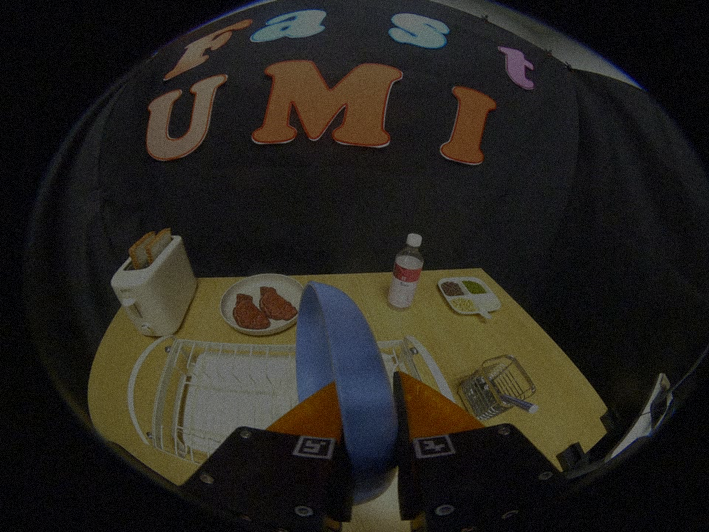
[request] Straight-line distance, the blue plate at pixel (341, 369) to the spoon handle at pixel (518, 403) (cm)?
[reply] 26.8
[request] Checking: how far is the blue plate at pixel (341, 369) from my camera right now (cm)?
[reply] 9.2
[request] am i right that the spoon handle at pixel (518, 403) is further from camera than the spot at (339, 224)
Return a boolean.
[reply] False
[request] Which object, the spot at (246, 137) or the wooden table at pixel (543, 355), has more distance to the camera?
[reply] spot at (246, 137)
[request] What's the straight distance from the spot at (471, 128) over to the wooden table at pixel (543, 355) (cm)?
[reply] 71.4
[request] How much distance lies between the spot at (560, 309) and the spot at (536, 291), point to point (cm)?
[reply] 15.4
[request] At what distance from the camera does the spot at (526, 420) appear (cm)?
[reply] 24.6
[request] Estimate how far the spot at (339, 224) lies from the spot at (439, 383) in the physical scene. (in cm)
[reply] 52.5
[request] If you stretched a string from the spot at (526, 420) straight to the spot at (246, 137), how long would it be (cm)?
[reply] 91.0
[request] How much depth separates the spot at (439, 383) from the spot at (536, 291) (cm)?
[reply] 60.6
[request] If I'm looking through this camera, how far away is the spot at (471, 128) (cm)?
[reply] 53.1
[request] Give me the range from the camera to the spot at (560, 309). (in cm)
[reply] 71.2
